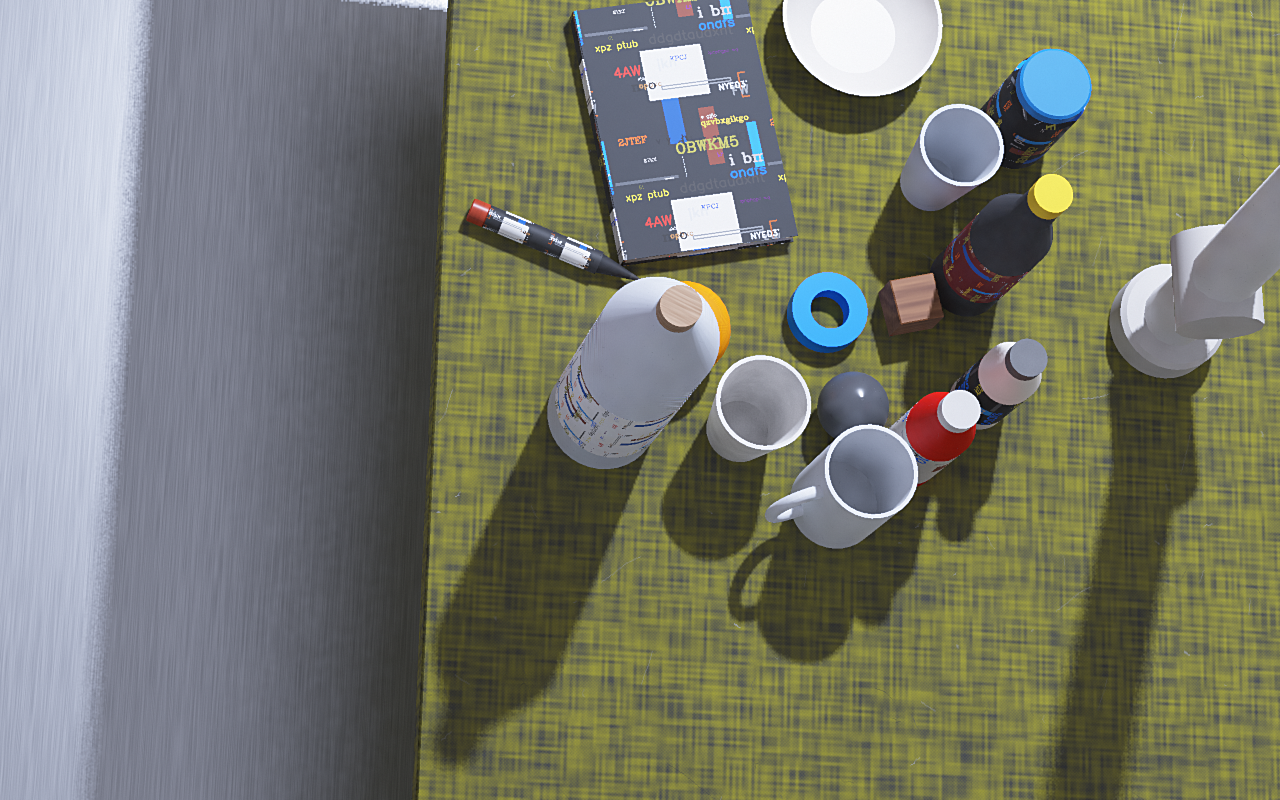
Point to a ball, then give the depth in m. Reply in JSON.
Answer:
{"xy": [852, 403], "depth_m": 2.430}

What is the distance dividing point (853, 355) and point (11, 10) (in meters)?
1.093

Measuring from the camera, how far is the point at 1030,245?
237.2cm

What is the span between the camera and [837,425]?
2.438 metres

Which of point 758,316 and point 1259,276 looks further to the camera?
point 758,316

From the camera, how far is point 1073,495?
8.219 ft

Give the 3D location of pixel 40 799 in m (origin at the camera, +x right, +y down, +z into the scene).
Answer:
(-0.569, 0.379, 2.960)

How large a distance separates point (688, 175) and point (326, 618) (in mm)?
768

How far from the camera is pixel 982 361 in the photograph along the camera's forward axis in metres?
2.425

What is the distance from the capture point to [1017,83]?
2.458m

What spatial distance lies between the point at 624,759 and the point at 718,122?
1.701 feet

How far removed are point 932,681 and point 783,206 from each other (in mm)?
397

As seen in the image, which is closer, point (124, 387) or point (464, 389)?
point (464, 389)

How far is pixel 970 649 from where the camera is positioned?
8.061 ft

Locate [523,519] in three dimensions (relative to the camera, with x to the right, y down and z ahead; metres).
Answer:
(-0.090, 0.092, 2.415)

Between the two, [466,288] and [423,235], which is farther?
[423,235]

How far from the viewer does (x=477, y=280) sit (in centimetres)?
245.6

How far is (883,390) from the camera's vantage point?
96.41 inches
